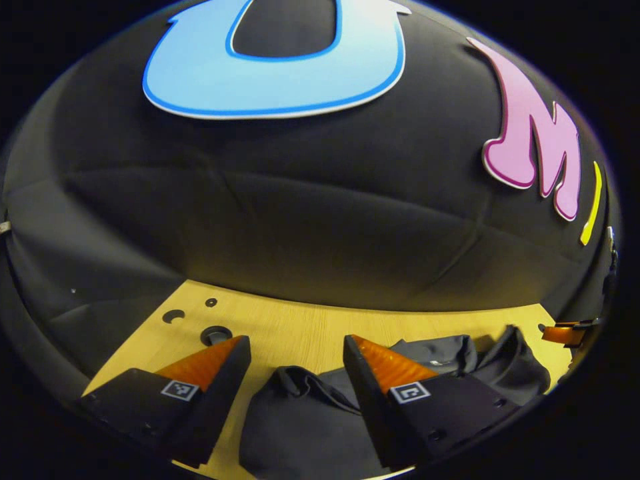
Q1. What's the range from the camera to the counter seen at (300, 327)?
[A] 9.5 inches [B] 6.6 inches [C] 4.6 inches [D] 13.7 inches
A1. D

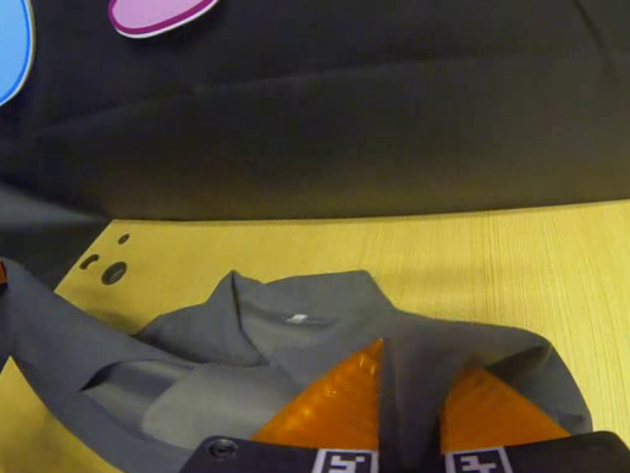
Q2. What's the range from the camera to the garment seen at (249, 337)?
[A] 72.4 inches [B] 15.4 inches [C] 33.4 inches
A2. B

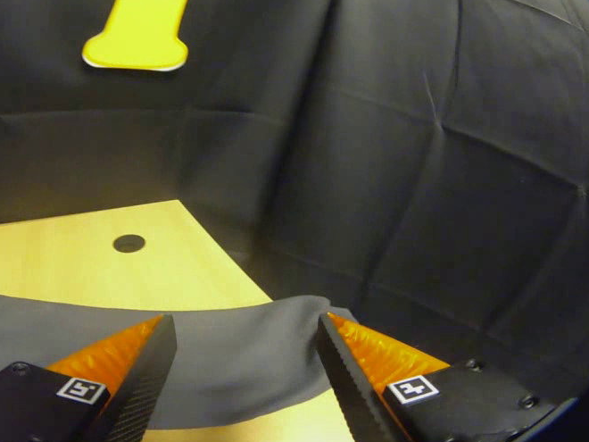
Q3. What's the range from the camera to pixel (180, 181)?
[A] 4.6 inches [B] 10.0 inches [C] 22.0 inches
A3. C

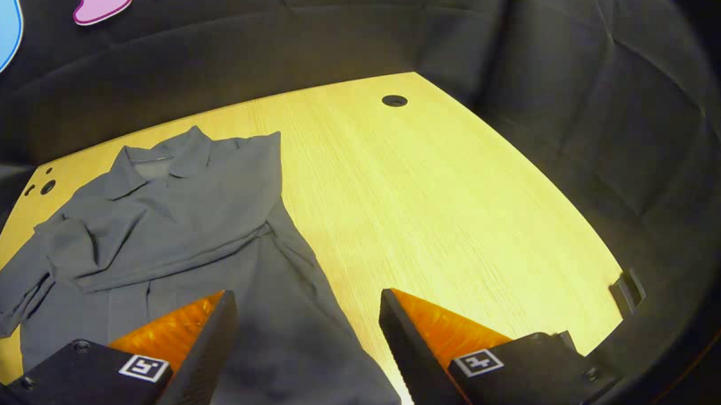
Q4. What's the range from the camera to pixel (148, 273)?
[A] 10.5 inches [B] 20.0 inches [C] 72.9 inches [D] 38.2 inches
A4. A

